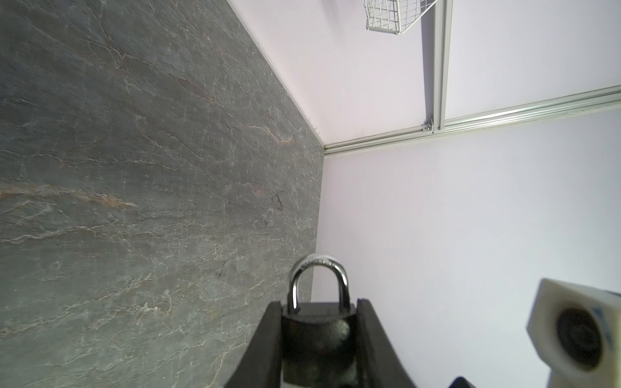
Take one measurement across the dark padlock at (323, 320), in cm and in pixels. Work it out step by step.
Actual size ≈ 2.9 cm
Edge pixels: (281, 321), (356, 320)
Apparent size = √((356 − 281)² + (321 − 320)²) = 75 px
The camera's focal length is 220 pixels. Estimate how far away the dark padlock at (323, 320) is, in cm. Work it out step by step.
Distance = focal length × actual size / apparent size = 220 × 2.9 / 75 = 8.5 cm
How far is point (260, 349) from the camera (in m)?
0.067
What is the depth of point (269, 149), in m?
0.513
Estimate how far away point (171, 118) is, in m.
0.309
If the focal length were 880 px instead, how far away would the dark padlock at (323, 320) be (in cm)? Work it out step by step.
Distance = focal length × actual size / apparent size = 880 × 2.9 / 75 = 34.0 cm
